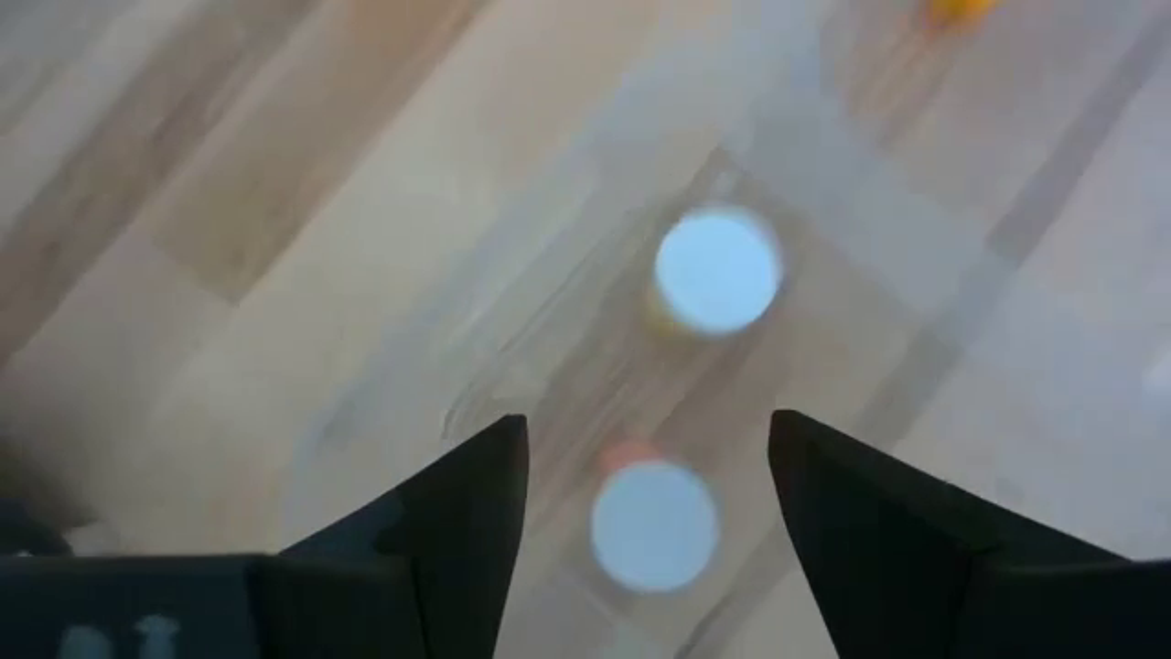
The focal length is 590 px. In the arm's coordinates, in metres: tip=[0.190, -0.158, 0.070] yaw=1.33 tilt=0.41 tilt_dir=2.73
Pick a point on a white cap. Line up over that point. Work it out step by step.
White cap: at (655, 520)
Spot straight below the gripper: (605, 409)
Offset right in the picture ≈ 0.005 m
Offset up in the picture ≈ -0.018 m
Picture right, in the arm's axes = (cos(yaw), sin(yaw)) = (cos(1.33), sin(1.33)) = (0.238, 0.971)
Picture up, in the arm's axes = (-sin(yaw), cos(yaw)) = (-0.971, 0.238)
Move = offset right × picture right + offset up × picture up = 0.005 × (0.238, 0.971) + (-0.018) × (-0.971, 0.238) = (0.019, 0.001) m
Target = tip + move = (0.190, -0.158) + (0.019, 0.001) = (0.209, -0.157) m
Distance to move = √(0.019² + 0.001²) = 0.019 m
Already lined up (within 0.02 m)? 0.019 < 0.02, so yes
